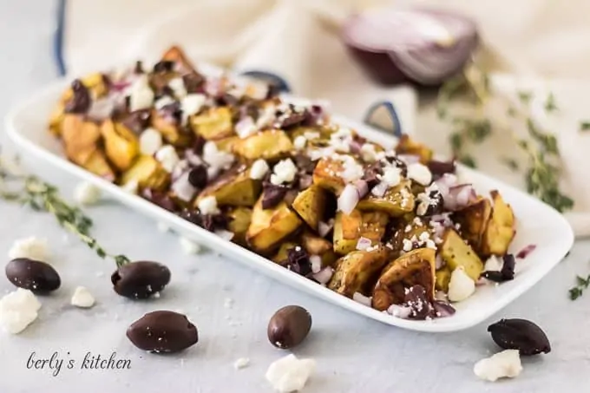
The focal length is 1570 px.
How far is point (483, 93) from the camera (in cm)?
76.0
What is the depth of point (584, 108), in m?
0.711
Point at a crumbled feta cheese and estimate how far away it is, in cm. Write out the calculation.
Position in the image: (499, 366)
Endpoints: (474, 372), (520, 361)
Size in the image = √((520 − 474)² + (372 − 361)²) = 47 px
True size ≈ 1.7 cm
Depth = focal length × true size ÷ size in the image = 1570 × 1.7 ÷ 47 = 56.8 cm
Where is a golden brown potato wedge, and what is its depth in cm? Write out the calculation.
Position in the image: (233, 188)
Endpoints: (199, 194), (261, 184)
Size in the image = √((261 − 199)² + (194 − 184)²) = 63 px
True size ≈ 2.6 cm
Depth = focal length × true size ÷ size in the image = 1570 × 2.6 ÷ 63 = 64.8 cm
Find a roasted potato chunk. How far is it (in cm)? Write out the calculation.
Position in the image: (499, 228)
Endpoints: (494, 254), (499, 193)
Size in the image = √((499 − 494)² + (254 − 193)²) = 61 px
True size ≈ 2.4 cm
Depth = focal length × true size ÷ size in the image = 1570 × 2.4 ÷ 61 = 61.8 cm
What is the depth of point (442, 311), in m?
0.578
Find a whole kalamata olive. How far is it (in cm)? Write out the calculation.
Position in the image: (163, 332)
Endpoints: (127, 331), (198, 333)
Size in the image = √((198 − 127)² + (333 − 331)²) = 71 px
True size ≈ 2.6 cm
Depth = focal length × true size ÷ size in the image = 1570 × 2.6 ÷ 71 = 57.5 cm
